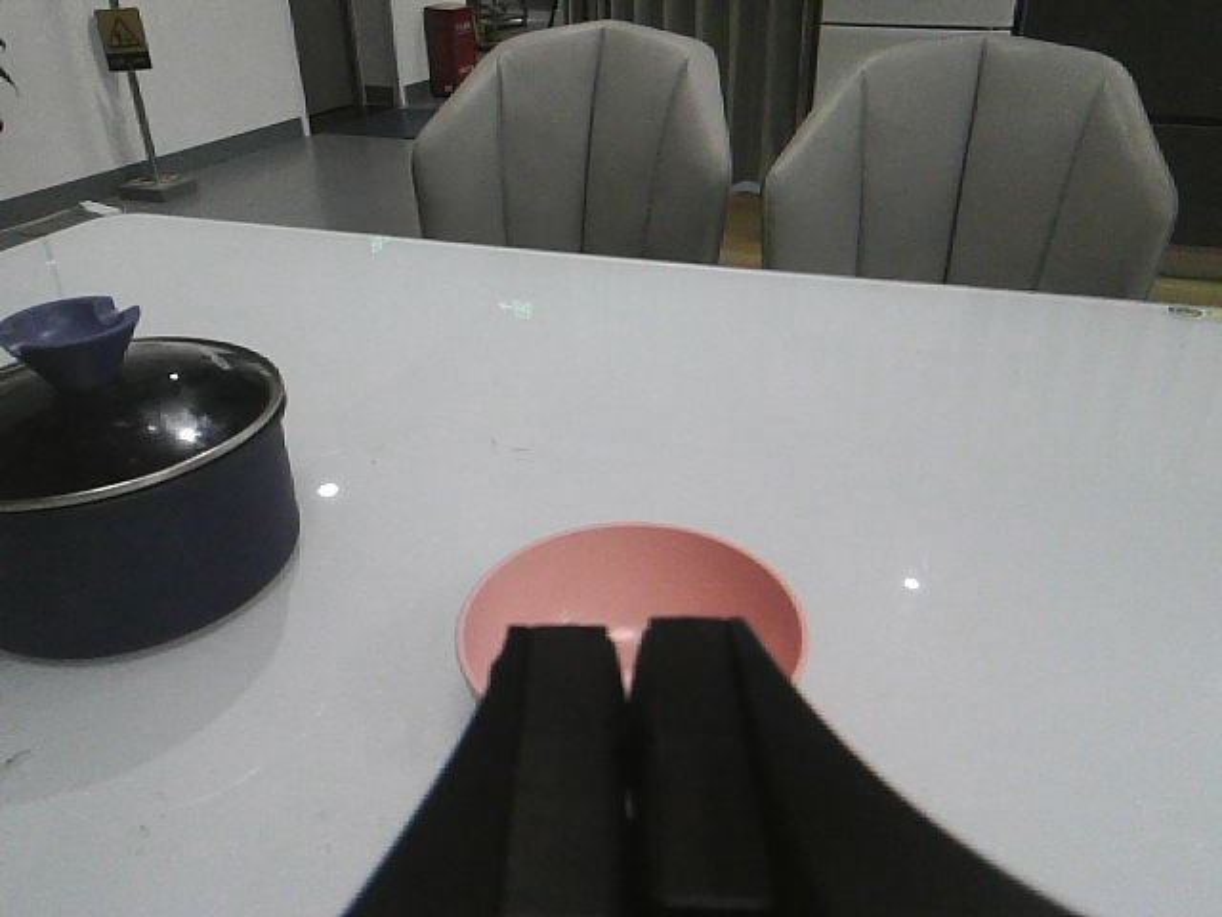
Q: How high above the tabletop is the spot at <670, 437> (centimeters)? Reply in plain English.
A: The spot at <670, 437> is 0.0cm above the tabletop.
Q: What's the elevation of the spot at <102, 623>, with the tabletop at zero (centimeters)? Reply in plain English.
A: Measured up from the tabletop, the spot at <102, 623> is at 2.3cm.
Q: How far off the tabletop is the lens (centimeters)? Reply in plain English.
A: The camera is 29.6cm above the tabletop.
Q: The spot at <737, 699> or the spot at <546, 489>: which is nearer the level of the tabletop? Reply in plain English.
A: Of the spot at <737, 699> and the spot at <546, 489>, the spot at <546, 489> is lower.
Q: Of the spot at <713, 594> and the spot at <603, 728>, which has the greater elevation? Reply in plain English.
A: The one that's higher is the spot at <603, 728>.
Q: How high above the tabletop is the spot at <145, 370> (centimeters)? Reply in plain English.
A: Relative to the tabletop, the height of the spot at <145, 370> is 9.9cm.
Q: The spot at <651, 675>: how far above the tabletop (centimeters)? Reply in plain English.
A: Measured up from the tabletop, the spot at <651, 675> is at 22.2cm.
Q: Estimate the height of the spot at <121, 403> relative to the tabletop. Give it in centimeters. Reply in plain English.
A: Relative to the tabletop, the height of the spot at <121, 403> is 9.8cm.
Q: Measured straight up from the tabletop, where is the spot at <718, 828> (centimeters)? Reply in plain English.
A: Measured up from the tabletop, the spot at <718, 828> is at 22.5cm.
